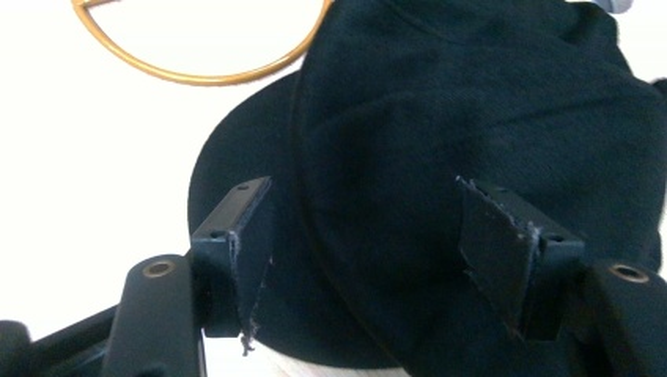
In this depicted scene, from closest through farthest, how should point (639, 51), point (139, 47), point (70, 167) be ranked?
1. point (70, 167)
2. point (139, 47)
3. point (639, 51)

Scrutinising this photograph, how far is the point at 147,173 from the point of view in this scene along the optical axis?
0.187 m

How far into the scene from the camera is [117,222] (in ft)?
0.588

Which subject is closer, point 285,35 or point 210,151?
point 210,151

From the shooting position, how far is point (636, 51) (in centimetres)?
27.3

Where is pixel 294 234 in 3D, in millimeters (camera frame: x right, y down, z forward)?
(-19, 24, 172)

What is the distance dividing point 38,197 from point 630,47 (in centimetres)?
41.9

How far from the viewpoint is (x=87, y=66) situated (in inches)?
7.60

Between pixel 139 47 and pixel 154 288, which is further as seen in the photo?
pixel 139 47

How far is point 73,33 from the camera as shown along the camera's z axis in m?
0.195

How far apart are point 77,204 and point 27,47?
9.5 cm

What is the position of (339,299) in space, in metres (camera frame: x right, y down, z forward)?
(0.003, 0.056, 0.172)

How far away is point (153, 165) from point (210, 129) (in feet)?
0.121

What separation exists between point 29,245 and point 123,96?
9.1cm

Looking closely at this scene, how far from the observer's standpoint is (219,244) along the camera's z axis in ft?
0.231

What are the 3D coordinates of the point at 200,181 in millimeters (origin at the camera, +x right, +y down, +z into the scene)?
(-70, -4, 180)

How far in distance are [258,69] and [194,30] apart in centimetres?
4.6

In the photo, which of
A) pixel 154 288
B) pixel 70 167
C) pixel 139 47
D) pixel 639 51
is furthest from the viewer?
pixel 639 51

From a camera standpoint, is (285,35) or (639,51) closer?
(285,35)

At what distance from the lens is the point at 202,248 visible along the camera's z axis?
0.071m

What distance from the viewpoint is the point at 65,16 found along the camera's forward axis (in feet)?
0.644

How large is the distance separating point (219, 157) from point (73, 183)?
78 mm

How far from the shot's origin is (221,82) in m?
0.205
